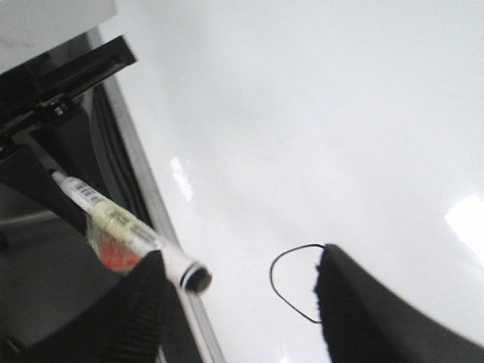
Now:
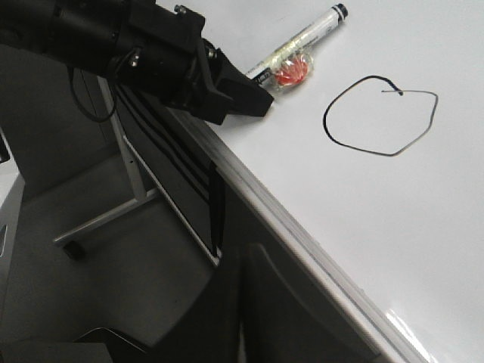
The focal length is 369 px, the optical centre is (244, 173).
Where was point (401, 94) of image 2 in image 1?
hidden
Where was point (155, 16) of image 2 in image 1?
moved
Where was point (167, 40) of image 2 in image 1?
moved
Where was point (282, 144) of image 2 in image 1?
[234, 273]
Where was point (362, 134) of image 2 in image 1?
[300, 294]
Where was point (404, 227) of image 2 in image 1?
out of view
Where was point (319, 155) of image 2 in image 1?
[261, 298]
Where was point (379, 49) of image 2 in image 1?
[334, 225]
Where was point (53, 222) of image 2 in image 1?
out of view
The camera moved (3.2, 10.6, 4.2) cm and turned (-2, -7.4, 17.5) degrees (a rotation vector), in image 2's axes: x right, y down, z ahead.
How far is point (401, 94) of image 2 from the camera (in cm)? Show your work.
In image 1: hidden, so can't triangulate
Estimated depth ~ 29.3 cm
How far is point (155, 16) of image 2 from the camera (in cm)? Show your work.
In image 1: it moved, so can't triangulate
Estimated depth ~ 25.0 cm
